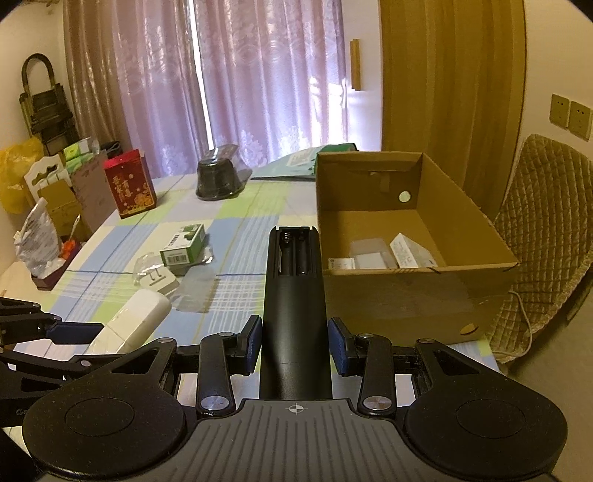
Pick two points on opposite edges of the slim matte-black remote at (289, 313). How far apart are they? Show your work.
Physical span ≈ 3.3 cm
Edge pixels: (263, 313), (325, 313)
Span in the image = 325 - 263 = 62 px
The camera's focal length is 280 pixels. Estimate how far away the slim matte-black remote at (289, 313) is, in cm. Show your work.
Depth = focal length × physical span / span in the image = 280 × 3.3 / 62 = 14.9 cm
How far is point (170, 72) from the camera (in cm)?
121.8
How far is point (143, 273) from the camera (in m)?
0.429
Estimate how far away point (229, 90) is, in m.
1.340
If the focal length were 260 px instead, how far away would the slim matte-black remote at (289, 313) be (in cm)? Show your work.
Depth = focal length × physical span / span in the image = 260 × 3.3 / 62 = 13.8 cm
